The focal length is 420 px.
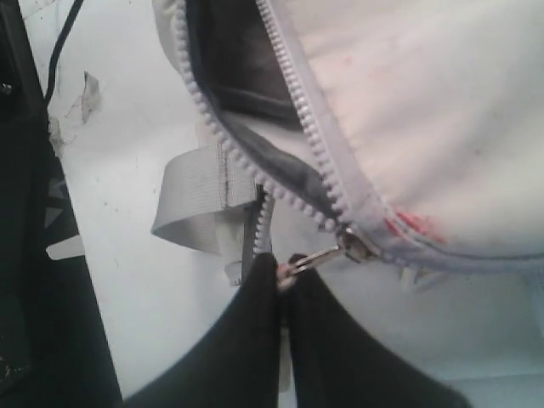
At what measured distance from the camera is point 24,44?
13.72 inches

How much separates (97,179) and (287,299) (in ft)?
0.855

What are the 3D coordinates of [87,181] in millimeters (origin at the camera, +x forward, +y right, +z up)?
(322, -140, 2)

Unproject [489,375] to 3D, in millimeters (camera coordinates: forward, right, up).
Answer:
(228, 118, -104)

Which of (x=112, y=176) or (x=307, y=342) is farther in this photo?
(x=112, y=176)

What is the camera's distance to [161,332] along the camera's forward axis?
0.287 meters

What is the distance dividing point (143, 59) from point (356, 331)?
0.297 meters

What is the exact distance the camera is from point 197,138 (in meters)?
0.297

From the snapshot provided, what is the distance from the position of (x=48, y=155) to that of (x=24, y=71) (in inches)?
2.80

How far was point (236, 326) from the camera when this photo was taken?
8.1 cm

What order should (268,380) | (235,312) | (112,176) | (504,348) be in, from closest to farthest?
(268,380) < (235,312) < (504,348) < (112,176)

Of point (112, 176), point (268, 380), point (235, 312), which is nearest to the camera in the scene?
point (268, 380)

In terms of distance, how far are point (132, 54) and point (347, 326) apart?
0.303 m

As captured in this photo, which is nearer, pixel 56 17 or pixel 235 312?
pixel 235 312

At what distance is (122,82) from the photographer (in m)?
0.324

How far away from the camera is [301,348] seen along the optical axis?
0.078 metres

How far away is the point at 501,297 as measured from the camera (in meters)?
0.228

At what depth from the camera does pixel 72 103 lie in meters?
0.334

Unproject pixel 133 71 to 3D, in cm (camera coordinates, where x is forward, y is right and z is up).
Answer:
(32.4, -10.6, 8.6)

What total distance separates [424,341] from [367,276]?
4.6 cm

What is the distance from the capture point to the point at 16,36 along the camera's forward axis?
0.346 meters

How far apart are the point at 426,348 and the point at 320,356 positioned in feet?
0.642

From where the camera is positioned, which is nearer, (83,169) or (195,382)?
(195,382)
